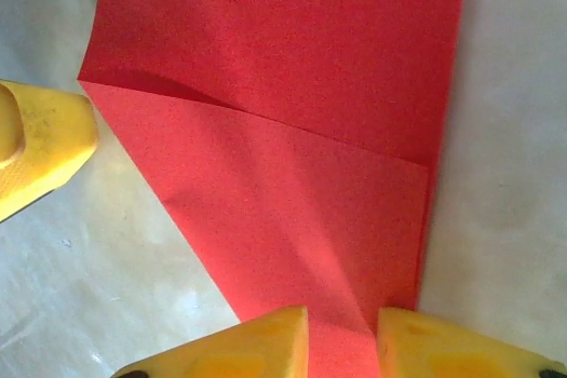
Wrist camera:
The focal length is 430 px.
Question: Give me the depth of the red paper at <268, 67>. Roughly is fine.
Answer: about 4 inches

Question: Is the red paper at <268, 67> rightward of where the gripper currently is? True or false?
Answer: false

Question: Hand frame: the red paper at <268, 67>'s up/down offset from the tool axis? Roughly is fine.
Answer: 2 inches up

